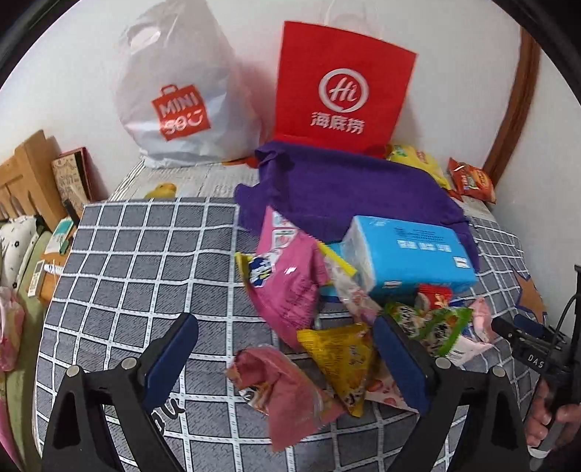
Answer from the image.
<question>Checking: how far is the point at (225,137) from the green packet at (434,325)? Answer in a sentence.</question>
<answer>The actual distance between the point at (225,137) and the green packet at (434,325) is close to 39.0 centimeters.</answer>
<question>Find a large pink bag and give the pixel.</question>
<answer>(286,292)</answer>
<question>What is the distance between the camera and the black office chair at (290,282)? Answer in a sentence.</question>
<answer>I don't see any black office chair in this image.</answer>
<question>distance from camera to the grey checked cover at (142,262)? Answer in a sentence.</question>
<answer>Seen from the camera, the grey checked cover at (142,262) lies at a depth of 22.6 centimeters.</answer>
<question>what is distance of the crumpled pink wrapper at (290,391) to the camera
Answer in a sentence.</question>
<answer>The range from the camera to the crumpled pink wrapper at (290,391) is 11.5 centimeters.</answer>
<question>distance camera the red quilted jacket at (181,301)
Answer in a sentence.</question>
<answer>I can't answer that: there isn't a red quilted jacket in the photo.</answer>
